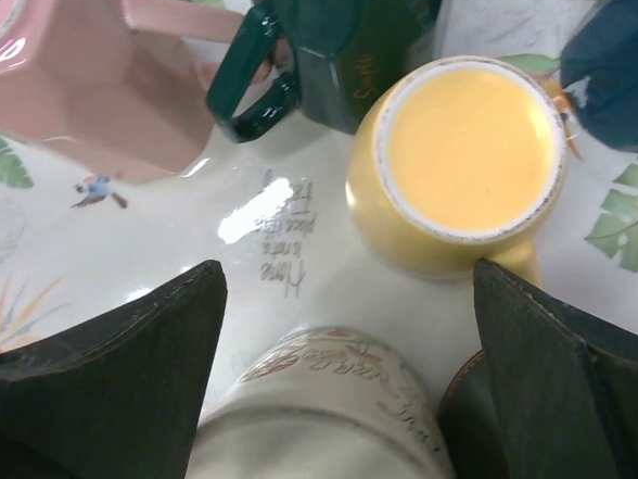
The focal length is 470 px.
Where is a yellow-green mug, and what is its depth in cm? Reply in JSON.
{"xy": [460, 148], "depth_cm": 13.4}
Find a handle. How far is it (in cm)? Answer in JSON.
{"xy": [246, 126], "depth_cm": 20.7}
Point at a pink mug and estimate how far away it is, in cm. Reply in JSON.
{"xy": [48, 50], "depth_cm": 14.3}
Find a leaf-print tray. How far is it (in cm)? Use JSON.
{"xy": [33, 242], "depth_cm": 25.0}
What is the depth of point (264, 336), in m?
0.24
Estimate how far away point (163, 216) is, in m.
0.25
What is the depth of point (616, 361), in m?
0.07
